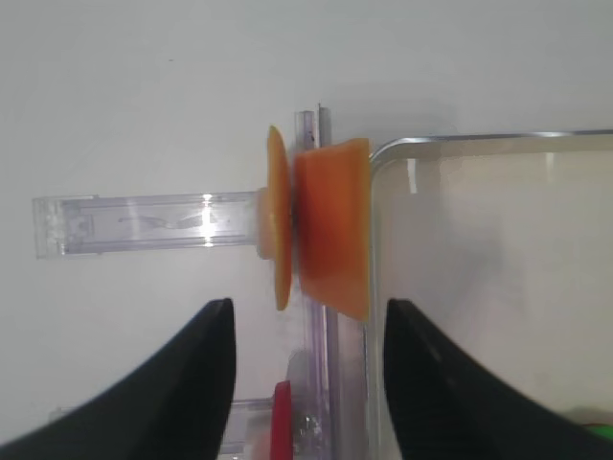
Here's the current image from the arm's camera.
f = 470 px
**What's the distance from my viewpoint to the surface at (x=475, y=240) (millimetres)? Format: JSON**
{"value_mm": 304}

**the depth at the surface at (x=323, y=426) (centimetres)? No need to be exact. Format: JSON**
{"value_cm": 30}

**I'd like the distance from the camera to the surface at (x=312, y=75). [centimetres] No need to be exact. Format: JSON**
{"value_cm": 30}

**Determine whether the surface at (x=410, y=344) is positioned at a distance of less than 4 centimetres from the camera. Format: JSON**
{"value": false}

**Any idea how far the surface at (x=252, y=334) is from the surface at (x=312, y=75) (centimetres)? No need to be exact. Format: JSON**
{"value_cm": 17}

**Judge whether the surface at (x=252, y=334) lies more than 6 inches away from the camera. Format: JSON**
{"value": true}

